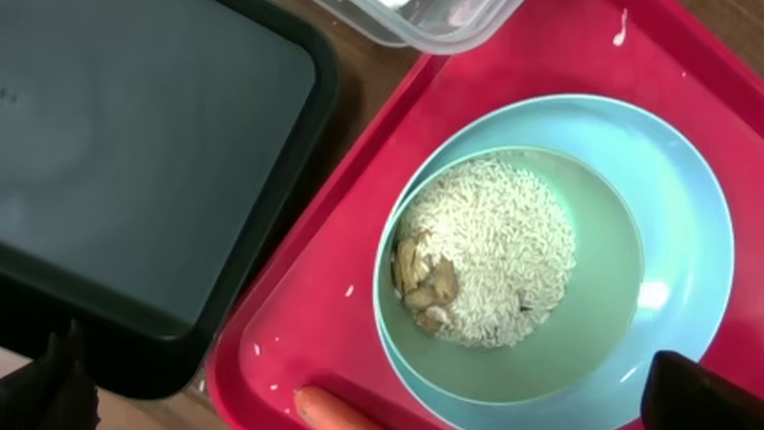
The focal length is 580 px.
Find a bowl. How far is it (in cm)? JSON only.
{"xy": [503, 374], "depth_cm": 28.2}
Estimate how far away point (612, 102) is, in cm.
27.0
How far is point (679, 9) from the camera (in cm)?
27.1
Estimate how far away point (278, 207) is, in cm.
27.8
